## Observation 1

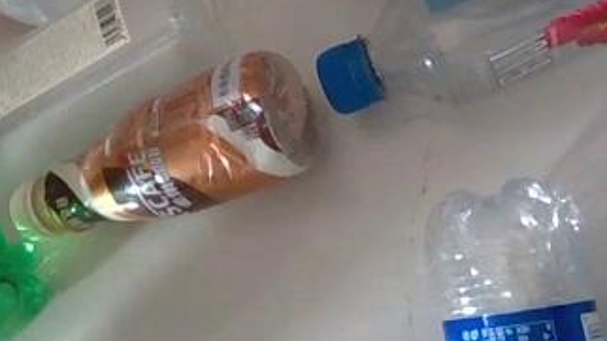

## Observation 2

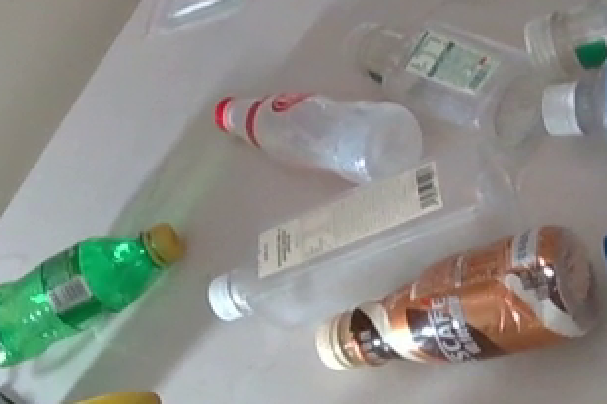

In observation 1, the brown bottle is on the left.
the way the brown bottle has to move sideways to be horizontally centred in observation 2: left.
